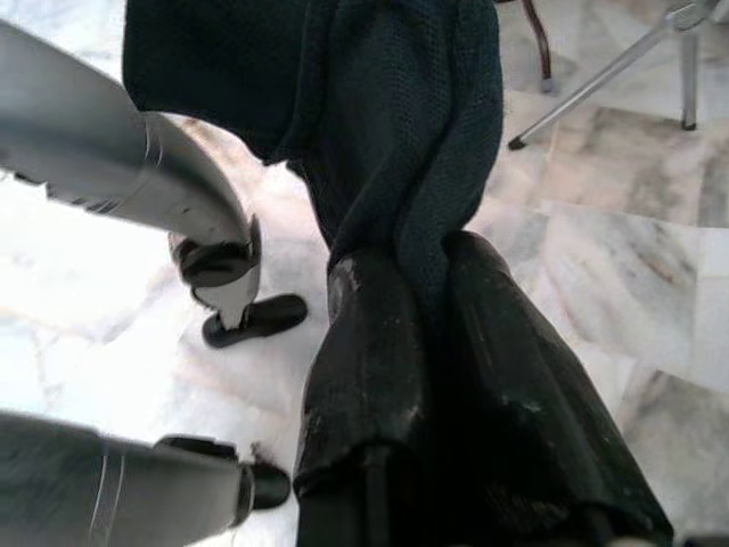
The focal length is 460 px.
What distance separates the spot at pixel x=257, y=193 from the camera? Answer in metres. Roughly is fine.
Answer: 0.96
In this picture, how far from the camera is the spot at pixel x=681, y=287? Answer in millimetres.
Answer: 906
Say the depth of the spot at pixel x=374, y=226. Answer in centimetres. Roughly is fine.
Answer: 8
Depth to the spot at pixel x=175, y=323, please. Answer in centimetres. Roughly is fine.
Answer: 84
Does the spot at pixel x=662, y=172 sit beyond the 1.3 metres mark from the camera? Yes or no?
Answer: no
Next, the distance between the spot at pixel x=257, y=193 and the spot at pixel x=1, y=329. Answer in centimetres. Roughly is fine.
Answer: 53
